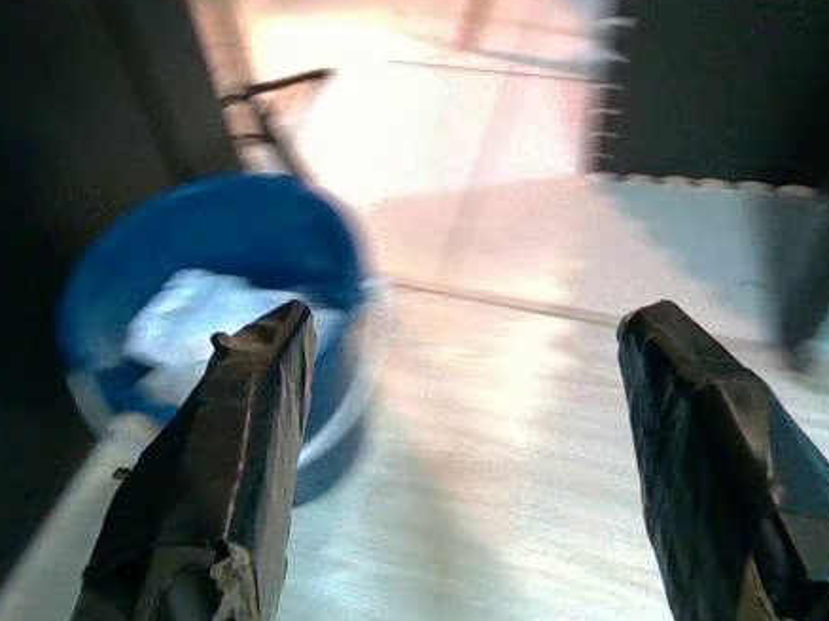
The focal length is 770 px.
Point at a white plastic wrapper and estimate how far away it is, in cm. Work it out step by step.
Position in the image: (195, 303)
Edge pixels: (131, 358), (292, 292)
Apparent size = sqrt((292 - 131)^2 + (358 - 292)^2) = 174 px
True size ≈ 19.1 cm
Distance from the camera = focal length * true size / apparent size = 770 * 19.1 / 174 = 84.5 cm
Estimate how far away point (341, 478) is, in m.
0.87
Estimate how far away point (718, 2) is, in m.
0.82
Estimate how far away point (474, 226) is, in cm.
111.2
